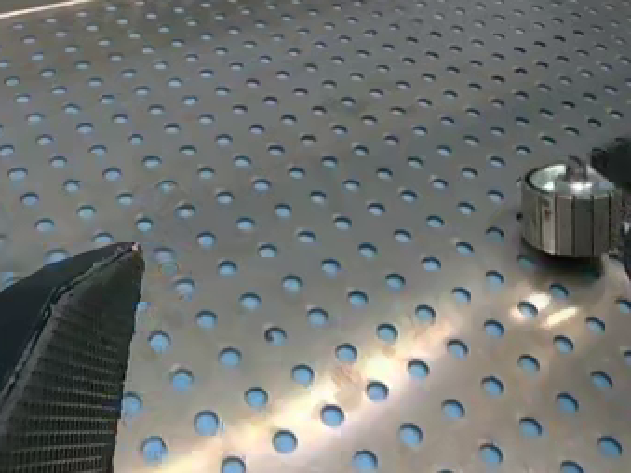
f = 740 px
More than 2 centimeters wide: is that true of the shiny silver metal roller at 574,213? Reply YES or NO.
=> YES
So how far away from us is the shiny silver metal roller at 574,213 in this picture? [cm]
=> approx. 24.1 centimeters
